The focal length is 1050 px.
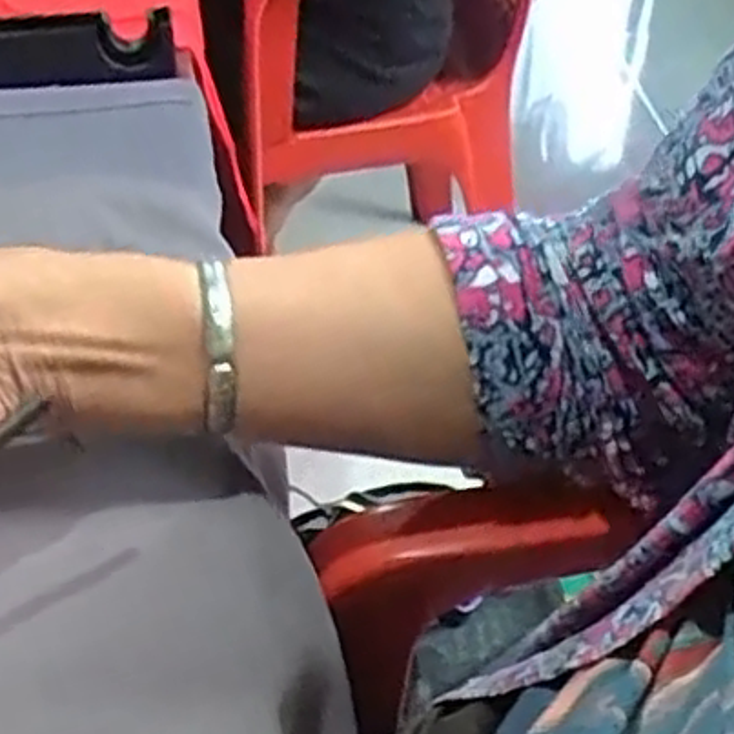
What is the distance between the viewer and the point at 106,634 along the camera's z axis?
326 mm

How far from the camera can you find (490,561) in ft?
1.309

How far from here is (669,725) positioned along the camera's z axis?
0.262 m

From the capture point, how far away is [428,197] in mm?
1648

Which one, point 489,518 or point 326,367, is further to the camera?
point 489,518

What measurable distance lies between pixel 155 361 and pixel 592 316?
14.2 cm

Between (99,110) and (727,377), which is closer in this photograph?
(727,377)

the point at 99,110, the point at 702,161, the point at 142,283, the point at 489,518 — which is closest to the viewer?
the point at 702,161

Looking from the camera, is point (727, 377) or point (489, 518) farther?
point (489, 518)

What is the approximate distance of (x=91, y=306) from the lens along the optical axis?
333 millimetres

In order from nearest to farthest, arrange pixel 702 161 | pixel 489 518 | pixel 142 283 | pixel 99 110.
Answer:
1. pixel 702 161
2. pixel 142 283
3. pixel 489 518
4. pixel 99 110

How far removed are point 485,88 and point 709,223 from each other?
83.2 cm

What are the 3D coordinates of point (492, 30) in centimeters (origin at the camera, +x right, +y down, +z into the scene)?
(11.8, -31.5, 109.0)

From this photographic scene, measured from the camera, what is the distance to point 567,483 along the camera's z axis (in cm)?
39.8

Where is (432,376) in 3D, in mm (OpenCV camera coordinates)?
(21, 4, 356)

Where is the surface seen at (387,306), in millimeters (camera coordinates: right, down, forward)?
(6, -18, 353)

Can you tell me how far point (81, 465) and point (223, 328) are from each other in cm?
8.2

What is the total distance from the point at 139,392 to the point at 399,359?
3.38 inches

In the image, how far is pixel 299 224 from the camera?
1.505m

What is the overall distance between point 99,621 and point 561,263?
0.634ft

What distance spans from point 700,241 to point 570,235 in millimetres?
70

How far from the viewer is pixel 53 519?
1.186ft

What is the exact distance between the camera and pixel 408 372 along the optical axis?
0.356 meters
